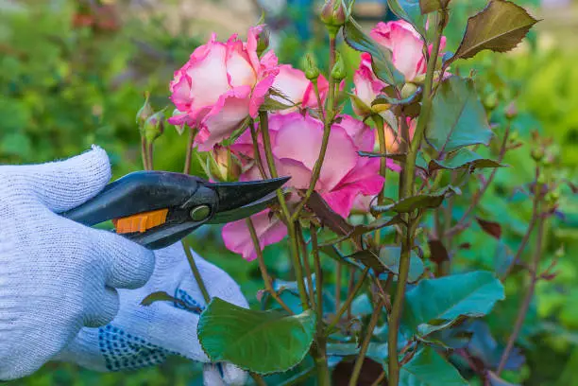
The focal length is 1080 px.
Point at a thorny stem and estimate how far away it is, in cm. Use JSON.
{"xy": [283, 209], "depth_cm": 63.0}
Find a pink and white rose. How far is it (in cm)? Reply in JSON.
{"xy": [300, 167], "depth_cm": 63.6}
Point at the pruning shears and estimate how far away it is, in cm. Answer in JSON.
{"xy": [173, 205], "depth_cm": 64.2}
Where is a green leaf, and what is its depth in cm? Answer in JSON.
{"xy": [255, 337], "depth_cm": 60.5}
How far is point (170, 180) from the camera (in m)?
0.638
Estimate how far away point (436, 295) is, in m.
0.713
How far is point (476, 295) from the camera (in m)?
0.713
